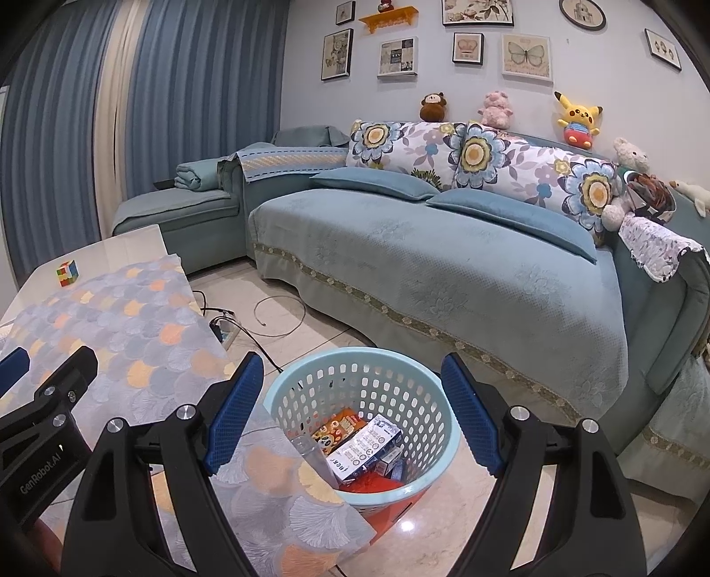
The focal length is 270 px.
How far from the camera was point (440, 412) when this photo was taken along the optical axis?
0.366 meters

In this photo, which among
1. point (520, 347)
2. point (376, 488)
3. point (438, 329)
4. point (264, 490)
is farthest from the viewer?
point (438, 329)

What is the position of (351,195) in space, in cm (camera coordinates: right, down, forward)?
(-1.4, -40.2, 113.3)

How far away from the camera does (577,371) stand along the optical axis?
45.4 centimetres

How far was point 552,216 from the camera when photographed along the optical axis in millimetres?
762

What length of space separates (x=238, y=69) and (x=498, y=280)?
8.791 feet

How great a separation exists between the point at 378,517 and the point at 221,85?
2861mm

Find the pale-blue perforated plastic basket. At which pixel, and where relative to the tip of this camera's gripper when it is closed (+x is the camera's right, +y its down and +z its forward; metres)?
(423, 373), offset (0.108, 0.098, 0.282)

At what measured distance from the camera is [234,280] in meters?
1.352

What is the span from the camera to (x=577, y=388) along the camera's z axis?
0.459 m

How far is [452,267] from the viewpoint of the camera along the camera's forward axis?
0.640 m

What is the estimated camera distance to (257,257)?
132.6 cm

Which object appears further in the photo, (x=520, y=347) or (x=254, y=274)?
(x=254, y=274)

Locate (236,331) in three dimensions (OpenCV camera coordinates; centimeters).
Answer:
(-45.1, 16.5, 96.5)

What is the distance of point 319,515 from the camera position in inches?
6.45

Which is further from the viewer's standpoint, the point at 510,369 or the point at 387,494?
the point at 510,369

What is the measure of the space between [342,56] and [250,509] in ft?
7.939

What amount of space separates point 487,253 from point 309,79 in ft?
7.368
